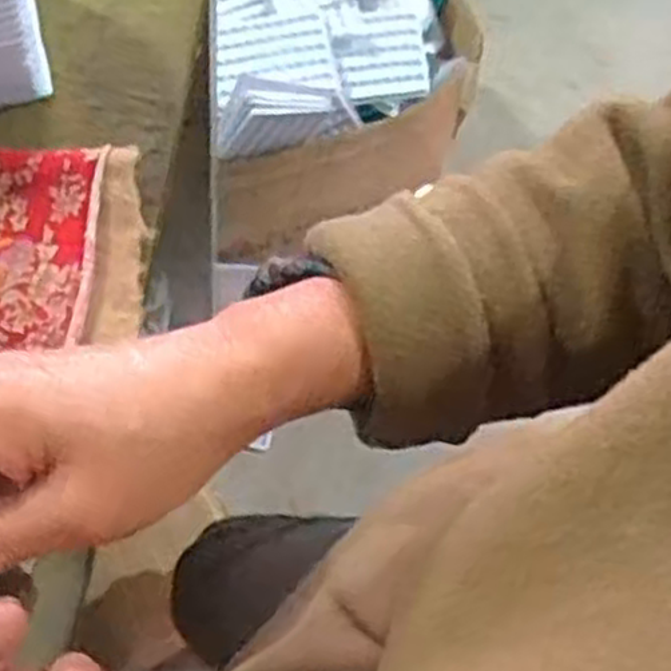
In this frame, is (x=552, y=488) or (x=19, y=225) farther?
(x=19, y=225)

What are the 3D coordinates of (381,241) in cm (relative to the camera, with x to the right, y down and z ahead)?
(1.5, -3.1, 32.7)

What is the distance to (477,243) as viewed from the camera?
329 millimetres

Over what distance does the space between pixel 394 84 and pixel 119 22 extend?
52.2 centimetres

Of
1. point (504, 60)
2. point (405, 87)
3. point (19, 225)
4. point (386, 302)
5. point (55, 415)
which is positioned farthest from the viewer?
point (504, 60)

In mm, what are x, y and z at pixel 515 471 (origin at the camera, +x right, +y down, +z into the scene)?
(48, 37, 278)

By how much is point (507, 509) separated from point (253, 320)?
100 millimetres

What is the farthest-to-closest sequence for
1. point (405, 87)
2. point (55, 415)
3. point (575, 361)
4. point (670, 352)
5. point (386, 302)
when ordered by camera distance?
point (405, 87) → point (575, 361) → point (386, 302) → point (55, 415) → point (670, 352)

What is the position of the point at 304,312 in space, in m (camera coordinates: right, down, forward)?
(-0.011, -0.008, 0.321)

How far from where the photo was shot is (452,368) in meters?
0.330

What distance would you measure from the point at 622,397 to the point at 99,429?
0.144m

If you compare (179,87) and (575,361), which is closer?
(575,361)

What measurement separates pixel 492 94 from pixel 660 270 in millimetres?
1026

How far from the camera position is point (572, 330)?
1.139ft

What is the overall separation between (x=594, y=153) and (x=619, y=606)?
168 millimetres

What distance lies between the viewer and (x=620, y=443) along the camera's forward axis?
0.252 meters

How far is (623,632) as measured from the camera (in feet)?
0.784

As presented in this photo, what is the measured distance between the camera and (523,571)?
0.875ft

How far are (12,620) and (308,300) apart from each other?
0.451 feet

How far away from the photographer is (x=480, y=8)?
147.8cm

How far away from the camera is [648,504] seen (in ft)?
0.799

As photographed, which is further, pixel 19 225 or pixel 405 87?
pixel 405 87

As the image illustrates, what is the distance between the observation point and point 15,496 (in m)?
0.291
